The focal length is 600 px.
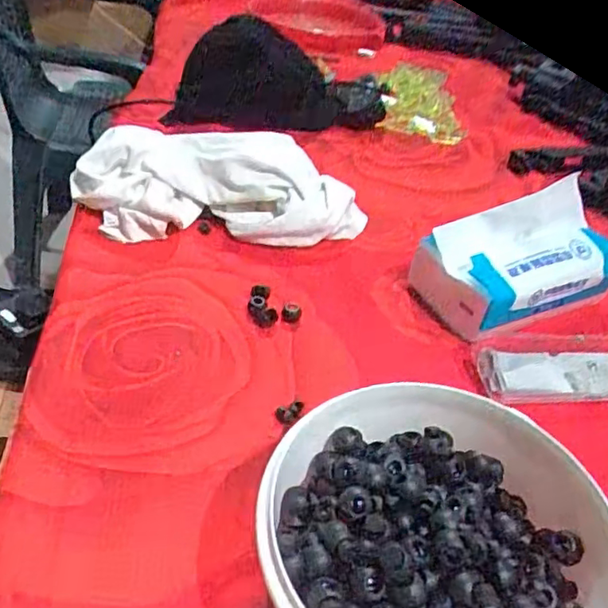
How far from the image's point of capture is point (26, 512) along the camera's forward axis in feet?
1.06

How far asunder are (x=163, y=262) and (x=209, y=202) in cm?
8.0

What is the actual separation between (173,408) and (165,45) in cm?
67.7

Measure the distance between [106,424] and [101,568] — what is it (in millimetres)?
91

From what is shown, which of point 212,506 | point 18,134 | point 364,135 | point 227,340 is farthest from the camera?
point 18,134

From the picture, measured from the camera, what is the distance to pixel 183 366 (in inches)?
16.44

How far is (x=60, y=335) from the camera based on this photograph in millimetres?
417

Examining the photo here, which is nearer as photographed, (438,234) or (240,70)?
(438,234)

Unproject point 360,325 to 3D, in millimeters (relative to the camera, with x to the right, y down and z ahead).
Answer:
(45, 17, 476)

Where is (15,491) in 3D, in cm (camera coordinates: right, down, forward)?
(-16.0, 10.4, 33.1)

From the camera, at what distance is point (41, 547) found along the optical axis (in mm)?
312

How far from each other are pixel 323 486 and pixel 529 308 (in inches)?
9.60

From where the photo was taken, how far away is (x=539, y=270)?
0.45 metres

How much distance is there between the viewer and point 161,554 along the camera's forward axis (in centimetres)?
31.3

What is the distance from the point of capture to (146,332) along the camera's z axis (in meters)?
0.44

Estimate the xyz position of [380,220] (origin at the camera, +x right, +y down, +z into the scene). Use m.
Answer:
(0.077, -0.083, 0.596)

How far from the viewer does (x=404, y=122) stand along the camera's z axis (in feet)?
2.49

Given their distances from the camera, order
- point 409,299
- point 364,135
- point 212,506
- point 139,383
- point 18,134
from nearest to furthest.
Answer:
point 212,506, point 139,383, point 409,299, point 364,135, point 18,134

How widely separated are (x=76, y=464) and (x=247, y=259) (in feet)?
0.76

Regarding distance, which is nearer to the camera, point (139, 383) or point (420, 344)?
point (139, 383)

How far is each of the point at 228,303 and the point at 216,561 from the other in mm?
214

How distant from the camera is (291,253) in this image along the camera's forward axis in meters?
0.53

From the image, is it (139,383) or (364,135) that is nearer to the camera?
(139,383)
